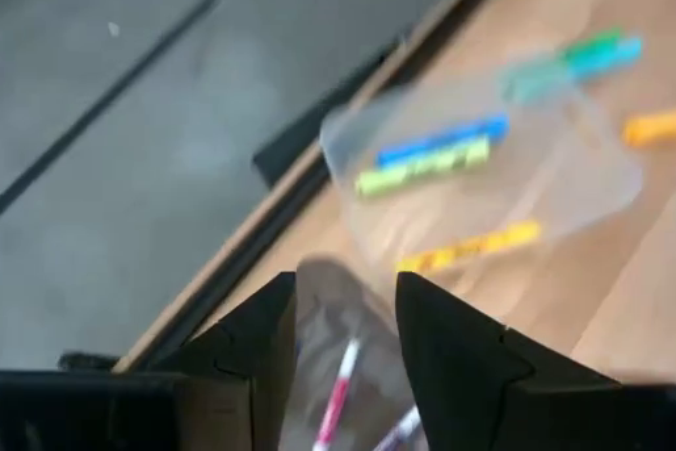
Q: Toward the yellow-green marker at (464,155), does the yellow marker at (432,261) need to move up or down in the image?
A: Up
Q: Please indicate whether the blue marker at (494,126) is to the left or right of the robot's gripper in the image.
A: Right
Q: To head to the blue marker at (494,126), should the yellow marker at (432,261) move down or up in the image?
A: Up
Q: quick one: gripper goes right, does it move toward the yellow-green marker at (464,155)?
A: Yep
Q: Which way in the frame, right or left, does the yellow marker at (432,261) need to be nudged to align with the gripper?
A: Left
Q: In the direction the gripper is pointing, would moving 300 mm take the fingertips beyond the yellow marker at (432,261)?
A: Yep
